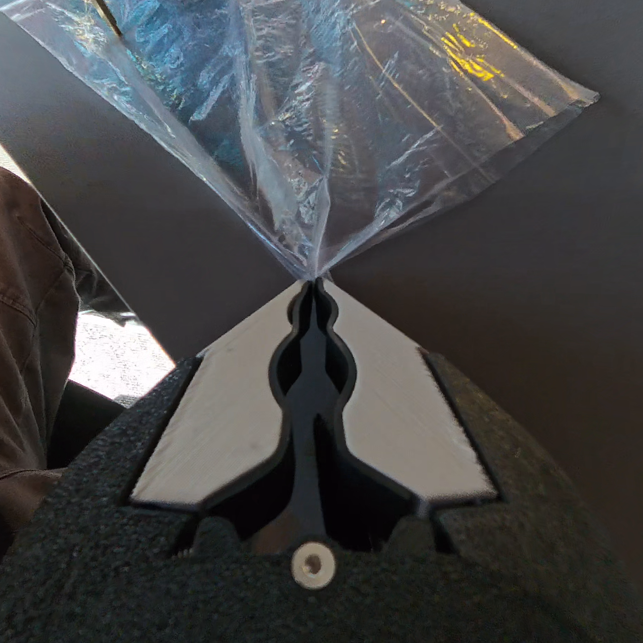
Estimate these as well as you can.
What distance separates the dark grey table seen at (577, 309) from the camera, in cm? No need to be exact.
I'd estimate 14 centimetres.
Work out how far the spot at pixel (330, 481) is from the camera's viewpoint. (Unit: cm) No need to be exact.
14 centimetres from the camera.
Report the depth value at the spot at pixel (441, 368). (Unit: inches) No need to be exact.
About 4 inches.
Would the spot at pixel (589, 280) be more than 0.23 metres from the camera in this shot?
no
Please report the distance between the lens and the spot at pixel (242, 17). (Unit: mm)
I'd estimate 207 millimetres.
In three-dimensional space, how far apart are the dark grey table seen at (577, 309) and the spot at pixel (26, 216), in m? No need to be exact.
0.40 metres
